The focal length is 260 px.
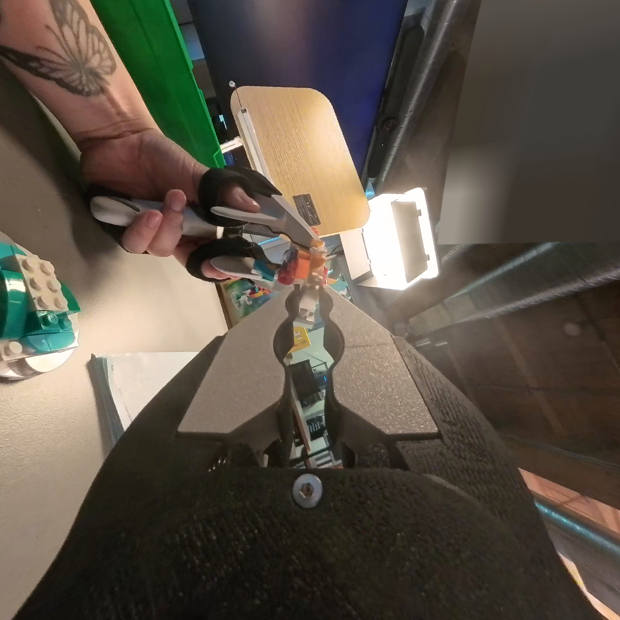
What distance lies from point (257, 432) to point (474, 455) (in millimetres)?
52

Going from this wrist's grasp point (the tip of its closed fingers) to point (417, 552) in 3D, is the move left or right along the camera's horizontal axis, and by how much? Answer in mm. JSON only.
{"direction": "right", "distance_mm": 18}

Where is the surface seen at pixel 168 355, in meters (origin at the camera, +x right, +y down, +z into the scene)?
(-0.125, 0.040, 0.230)

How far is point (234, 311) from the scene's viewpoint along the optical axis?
0.549 metres

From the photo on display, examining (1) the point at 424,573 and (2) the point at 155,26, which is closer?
(1) the point at 424,573

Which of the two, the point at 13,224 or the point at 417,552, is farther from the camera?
the point at 13,224

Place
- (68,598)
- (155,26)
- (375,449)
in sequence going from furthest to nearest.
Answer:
(155,26)
(375,449)
(68,598)

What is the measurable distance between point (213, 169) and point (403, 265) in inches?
18.56

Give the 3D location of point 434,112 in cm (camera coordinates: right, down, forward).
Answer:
(137.5, -217.9, 286.6)

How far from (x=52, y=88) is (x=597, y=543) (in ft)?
12.366

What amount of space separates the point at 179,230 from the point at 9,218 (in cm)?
8.7

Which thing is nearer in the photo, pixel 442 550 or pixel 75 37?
pixel 442 550

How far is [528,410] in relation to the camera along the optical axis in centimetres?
301.7

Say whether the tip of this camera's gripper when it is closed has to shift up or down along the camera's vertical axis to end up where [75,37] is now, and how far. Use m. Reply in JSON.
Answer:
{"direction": "up", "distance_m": 0.134}

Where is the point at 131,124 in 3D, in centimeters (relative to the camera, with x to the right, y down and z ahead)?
(-12.4, -12.9, 18.1)

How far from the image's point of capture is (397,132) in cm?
297.6

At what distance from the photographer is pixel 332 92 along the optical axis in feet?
4.721

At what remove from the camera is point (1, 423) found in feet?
0.308

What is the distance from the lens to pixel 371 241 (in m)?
0.774

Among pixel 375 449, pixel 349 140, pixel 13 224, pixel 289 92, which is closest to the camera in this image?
pixel 375 449

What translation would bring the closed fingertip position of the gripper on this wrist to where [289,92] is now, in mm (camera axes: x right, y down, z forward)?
(-44, -462, 416)

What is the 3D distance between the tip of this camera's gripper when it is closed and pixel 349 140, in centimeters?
199.5

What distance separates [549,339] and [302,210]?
323.3cm

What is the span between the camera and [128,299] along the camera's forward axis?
201 mm

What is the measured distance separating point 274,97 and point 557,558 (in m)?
0.720

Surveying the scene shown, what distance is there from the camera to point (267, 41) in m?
1.146

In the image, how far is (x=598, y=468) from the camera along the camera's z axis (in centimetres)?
228.8
